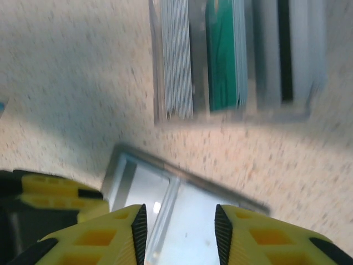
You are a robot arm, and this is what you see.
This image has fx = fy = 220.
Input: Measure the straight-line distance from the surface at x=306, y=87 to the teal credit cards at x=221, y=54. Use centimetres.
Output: 5.8cm
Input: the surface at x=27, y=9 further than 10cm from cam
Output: Yes
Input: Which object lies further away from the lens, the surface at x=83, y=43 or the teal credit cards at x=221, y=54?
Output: The surface at x=83, y=43
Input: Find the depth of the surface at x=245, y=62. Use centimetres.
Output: 12.1cm
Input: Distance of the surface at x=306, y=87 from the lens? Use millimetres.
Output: 102mm
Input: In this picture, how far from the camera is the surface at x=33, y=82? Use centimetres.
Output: 27.5cm
